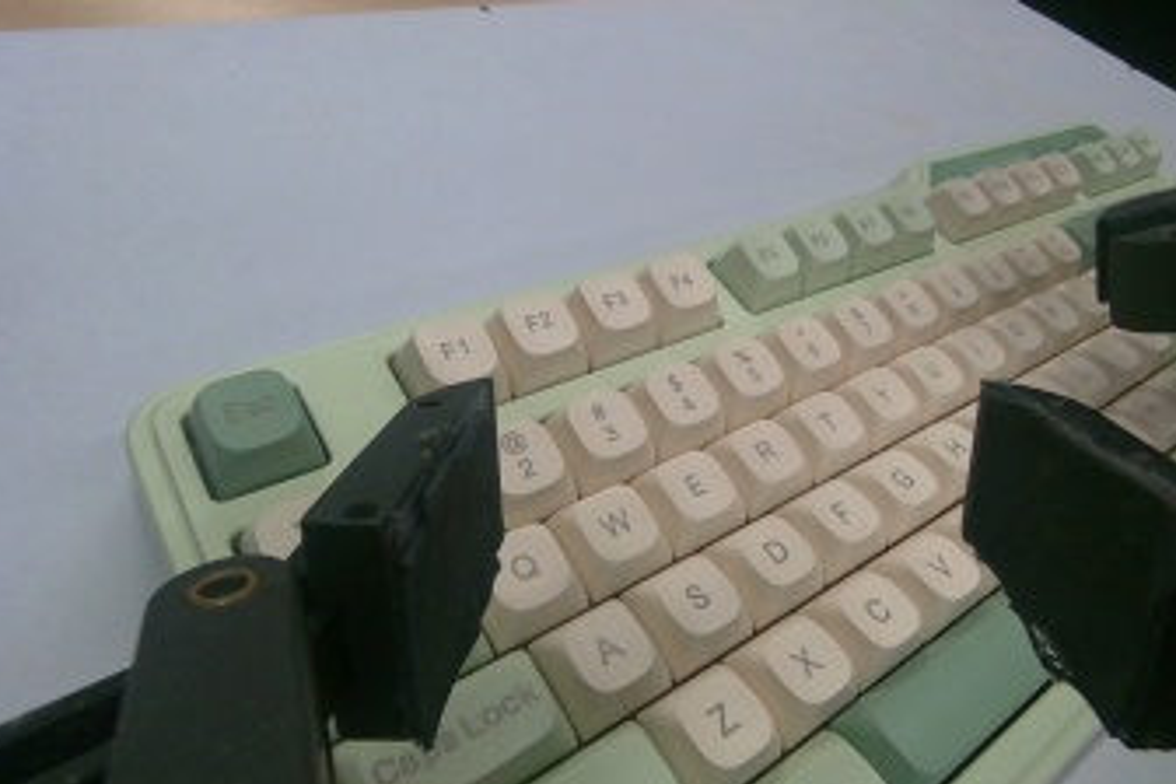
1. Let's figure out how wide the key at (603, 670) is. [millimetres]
17 millimetres.
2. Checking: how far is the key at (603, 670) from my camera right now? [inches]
4.7 inches.
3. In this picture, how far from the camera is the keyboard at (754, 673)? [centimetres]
12.7 centimetres.
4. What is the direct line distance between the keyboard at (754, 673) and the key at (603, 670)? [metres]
0.026 metres.
